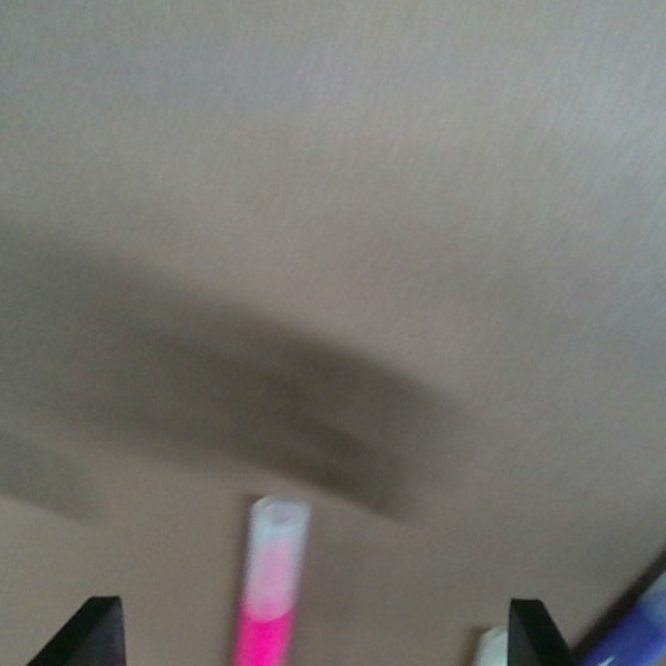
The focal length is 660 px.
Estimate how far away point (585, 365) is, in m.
0.170
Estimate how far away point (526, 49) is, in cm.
13.7
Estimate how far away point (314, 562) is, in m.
0.202
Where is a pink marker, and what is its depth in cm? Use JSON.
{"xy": [279, 520], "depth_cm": 18.9}
